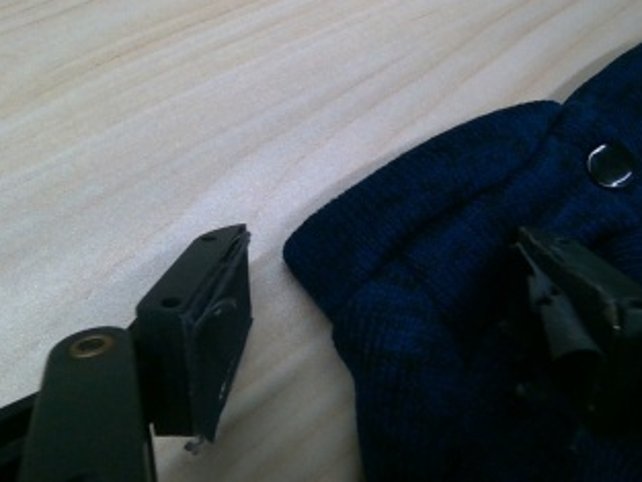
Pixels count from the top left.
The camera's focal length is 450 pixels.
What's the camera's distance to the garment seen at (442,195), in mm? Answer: 96 mm
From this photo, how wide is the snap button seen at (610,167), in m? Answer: 0.011 m
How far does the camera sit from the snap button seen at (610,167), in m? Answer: 0.103 m
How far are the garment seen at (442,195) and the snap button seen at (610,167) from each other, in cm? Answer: 4.2 cm
